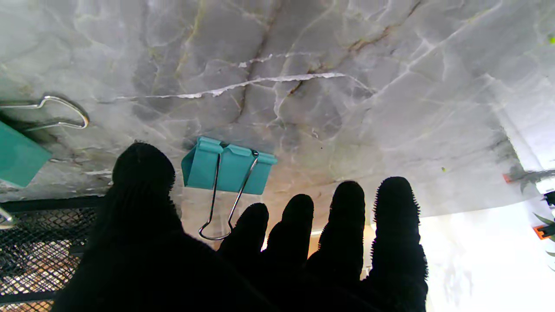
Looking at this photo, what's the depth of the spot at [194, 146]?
13.5 cm
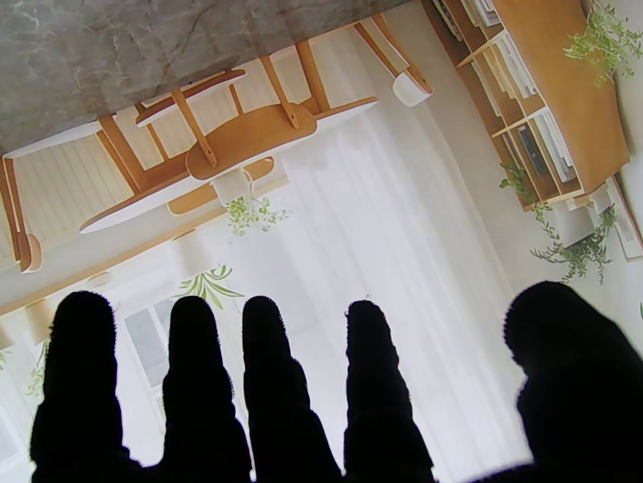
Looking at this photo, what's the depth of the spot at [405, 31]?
52.2 cm
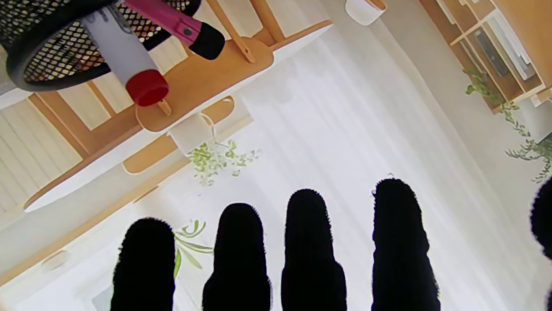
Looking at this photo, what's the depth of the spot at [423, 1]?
50.6 cm
